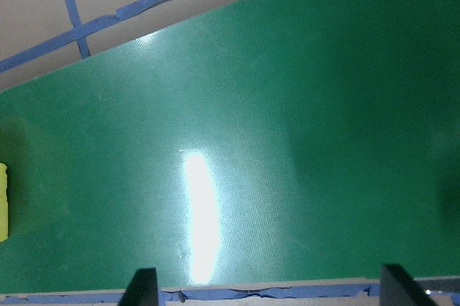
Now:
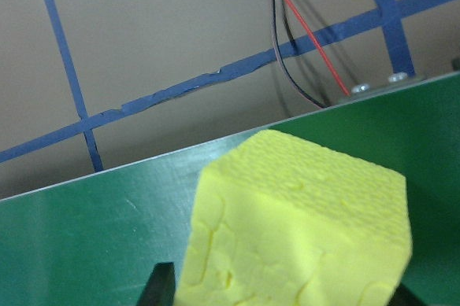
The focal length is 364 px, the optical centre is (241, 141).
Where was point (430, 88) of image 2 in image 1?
out of view
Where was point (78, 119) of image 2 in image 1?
[71, 27]
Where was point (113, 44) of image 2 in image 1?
out of view
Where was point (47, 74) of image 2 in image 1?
out of view
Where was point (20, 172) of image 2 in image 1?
[10, 86]
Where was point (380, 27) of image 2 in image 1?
out of view
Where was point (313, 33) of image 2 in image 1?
out of view
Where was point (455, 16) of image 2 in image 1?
out of view
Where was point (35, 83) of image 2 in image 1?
out of view
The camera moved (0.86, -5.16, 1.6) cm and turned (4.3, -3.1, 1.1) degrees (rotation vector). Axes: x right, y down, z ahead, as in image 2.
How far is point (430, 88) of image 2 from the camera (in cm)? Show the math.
Match in image 1: out of view, so can't triangulate
Depth ~ 13.3 cm
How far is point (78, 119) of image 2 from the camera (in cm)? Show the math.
Match in image 1: (71, 27)
Lens distortion: small
With the camera's turn undone = (71, 27) rotated by (-4.3, 3.1, -1.1) degrees = (96, 62)
Shift in y = 62 - 119 = -57 px
Pixels from centre = 62 - 141 = -79 px
Depth = (focal length * move down - pixels from centre * move ahead) / shift = (364 * (-5.16) - (-79) * 1.6) / (-57) = (-1878.24 - (-126.4)) / (-57) = -1751.84 / (-57) = 30.7 cm
